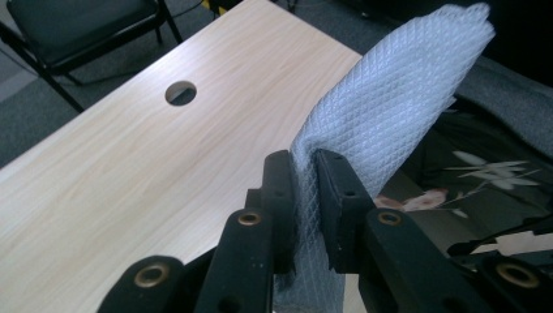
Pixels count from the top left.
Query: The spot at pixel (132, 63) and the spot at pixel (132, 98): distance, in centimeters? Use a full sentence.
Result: As the crow flies, the spot at pixel (132, 63) to the spot at pixel (132, 98) is 109.0cm.
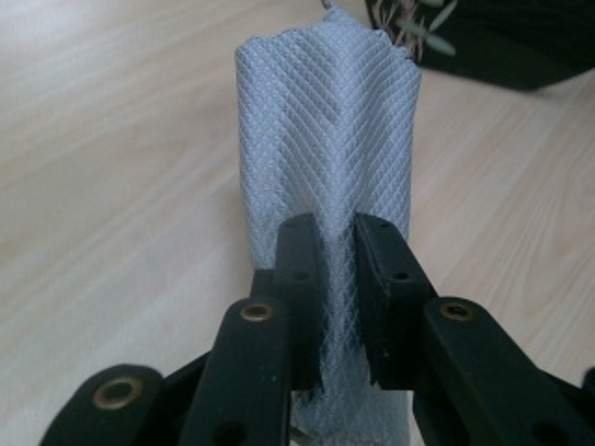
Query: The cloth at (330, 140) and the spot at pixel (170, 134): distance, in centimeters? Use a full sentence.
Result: As the crow flies, the cloth at (330, 140) to the spot at pixel (170, 134) is 11.4cm.
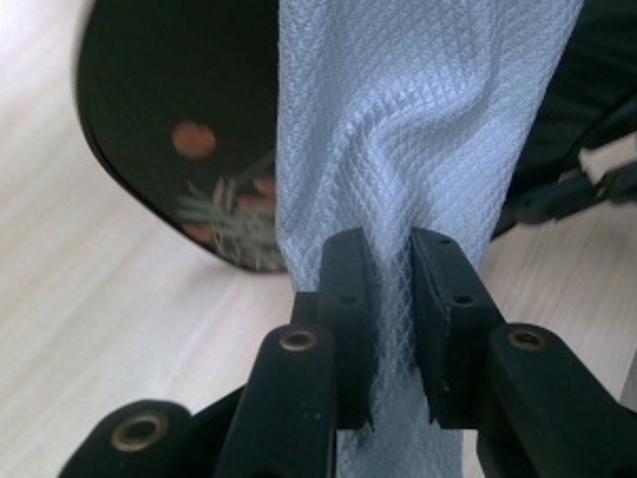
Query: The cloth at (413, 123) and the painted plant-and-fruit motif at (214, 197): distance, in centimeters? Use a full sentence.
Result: As the crow flies, the cloth at (413, 123) to the painted plant-and-fruit motif at (214, 197) is 12.6cm.
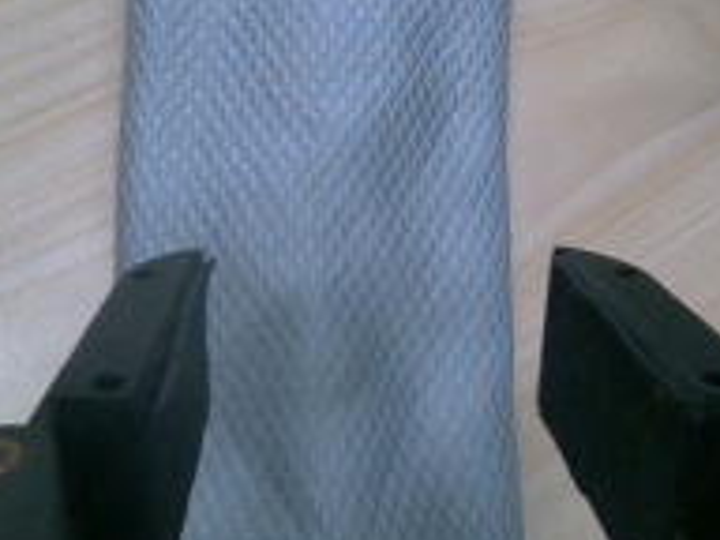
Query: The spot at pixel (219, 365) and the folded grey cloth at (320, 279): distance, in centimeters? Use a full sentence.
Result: As the crow flies, the spot at pixel (219, 365) to the folded grey cloth at (320, 279) is 2.3cm.
